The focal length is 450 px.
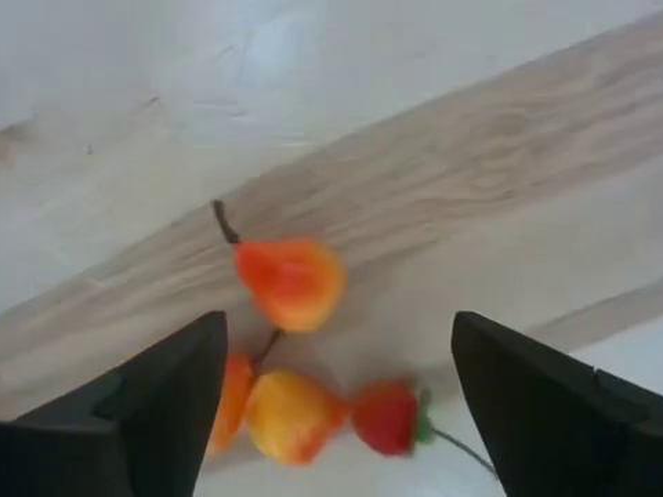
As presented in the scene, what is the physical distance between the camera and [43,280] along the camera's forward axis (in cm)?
15.0

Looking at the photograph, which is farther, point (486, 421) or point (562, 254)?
point (562, 254)

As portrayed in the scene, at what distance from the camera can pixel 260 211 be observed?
0.15 m

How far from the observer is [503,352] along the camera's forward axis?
0.09 metres

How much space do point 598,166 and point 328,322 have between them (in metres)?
0.11

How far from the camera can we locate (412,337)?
164 millimetres

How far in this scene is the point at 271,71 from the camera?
0.476 ft

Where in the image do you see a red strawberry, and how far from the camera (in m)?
(387, 417), 0.152 m

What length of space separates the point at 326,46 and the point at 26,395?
0.16 meters

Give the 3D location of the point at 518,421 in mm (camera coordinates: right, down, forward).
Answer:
(33, 31, 81)

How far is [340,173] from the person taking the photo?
0.500ft

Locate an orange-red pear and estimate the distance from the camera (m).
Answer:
(290, 280), 0.137 m

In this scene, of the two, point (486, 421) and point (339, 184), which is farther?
point (339, 184)

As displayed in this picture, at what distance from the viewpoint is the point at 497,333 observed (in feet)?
0.30

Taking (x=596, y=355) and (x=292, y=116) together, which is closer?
(x=292, y=116)

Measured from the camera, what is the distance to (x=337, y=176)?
0.15m

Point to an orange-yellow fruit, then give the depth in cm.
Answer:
(283,414), 14.2 cm

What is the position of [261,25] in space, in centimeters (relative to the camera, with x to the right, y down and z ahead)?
(-2.3, -7.2, 14.3)

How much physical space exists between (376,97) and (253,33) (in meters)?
0.04

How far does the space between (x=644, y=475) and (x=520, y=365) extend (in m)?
0.03
